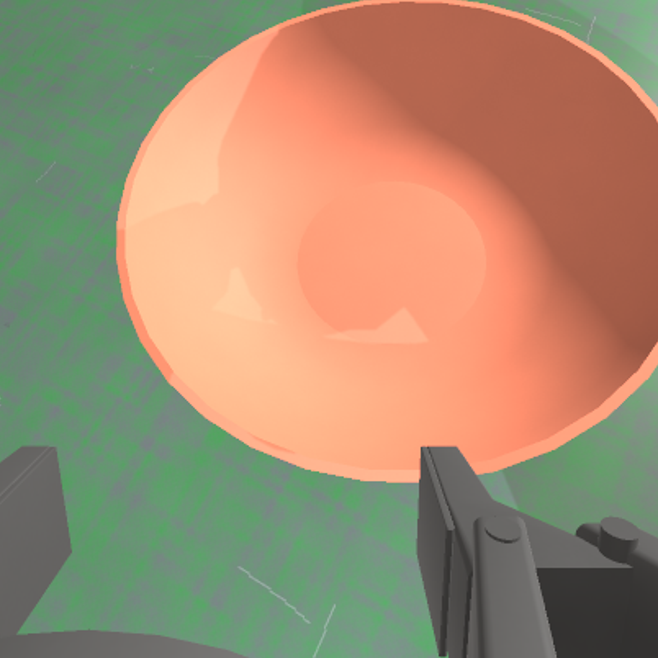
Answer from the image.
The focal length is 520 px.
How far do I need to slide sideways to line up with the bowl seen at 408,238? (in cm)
4.9 right
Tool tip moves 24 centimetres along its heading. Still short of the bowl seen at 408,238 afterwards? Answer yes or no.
no
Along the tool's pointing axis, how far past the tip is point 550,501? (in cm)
7.0
